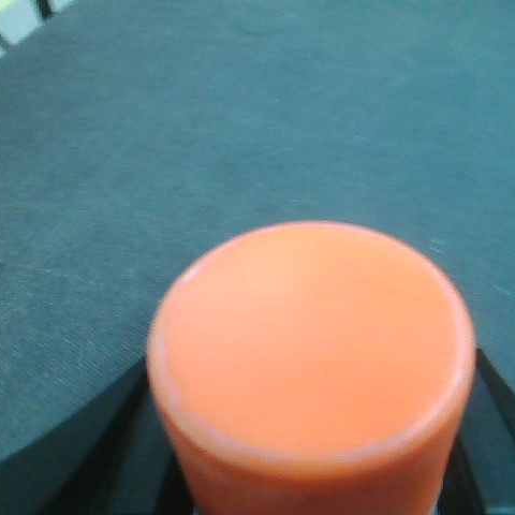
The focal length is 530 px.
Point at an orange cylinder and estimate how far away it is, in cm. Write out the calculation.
Location: (310, 343)
Edge pixels: (147, 368), (474, 368)
Span in pixels = 474 - 147 = 327 px
Physical span: about 4.5 cm
Distance = focal length * physical span / span in pixels = 530 * 4.5 / 327 = 7.3 cm
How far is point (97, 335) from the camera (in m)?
0.22
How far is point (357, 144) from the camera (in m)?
0.29
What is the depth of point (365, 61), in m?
0.34
